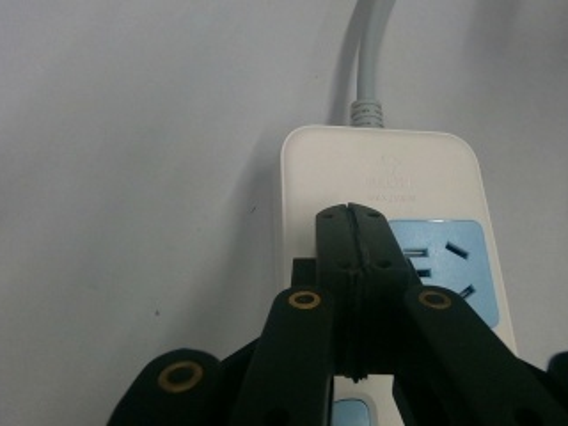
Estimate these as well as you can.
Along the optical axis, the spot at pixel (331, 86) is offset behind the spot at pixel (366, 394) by 7.3 centimetres.
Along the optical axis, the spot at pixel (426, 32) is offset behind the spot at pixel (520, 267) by 3.1 centimetres.
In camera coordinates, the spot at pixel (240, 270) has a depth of 13.9 centimetres.
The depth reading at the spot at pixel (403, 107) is 16.8 centimetres.
